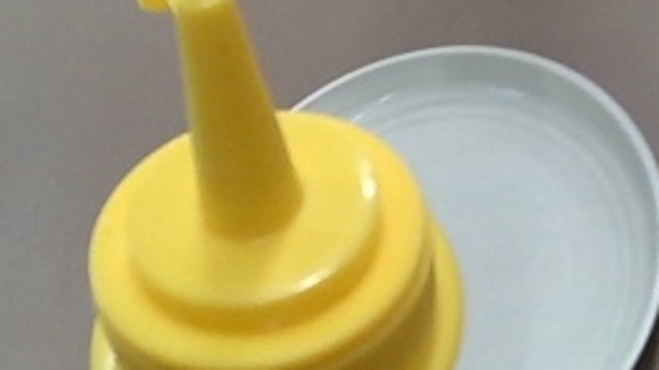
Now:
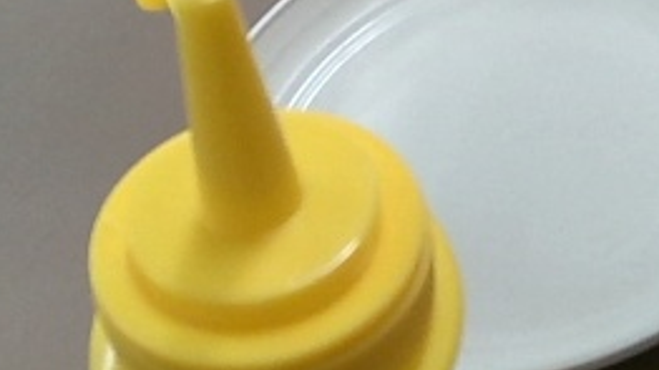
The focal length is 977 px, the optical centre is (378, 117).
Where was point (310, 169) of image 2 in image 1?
moved
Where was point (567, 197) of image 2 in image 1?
[474, 329]
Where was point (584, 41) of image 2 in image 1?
[479, 183]
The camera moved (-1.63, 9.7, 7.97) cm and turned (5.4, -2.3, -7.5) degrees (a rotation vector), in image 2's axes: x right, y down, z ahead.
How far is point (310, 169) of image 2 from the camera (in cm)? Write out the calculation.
In image 1: it moved, so can't triangulate
Depth ≈ 11.2 cm
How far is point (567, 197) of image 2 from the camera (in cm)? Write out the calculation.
In image 1: (474, 329)
Lens distortion: small
Corrected for the turn = (474, 329) rotated by (-5.4, 2.3, 7.5) degrees = (481, 442)
Disparity in y = 442 − 197 = 245 px
Pixels from centre = 442 − 117 = 325 px
Depth = (focal length × move down − pixels from centre × move ahead) ÷ disparity = (977 × 9.7 − 325 × 7.97) ÷ 245 = (9476.9 − 2590.25) ÷ 245 = 6886.65 ÷ 245 = 28.1 cm
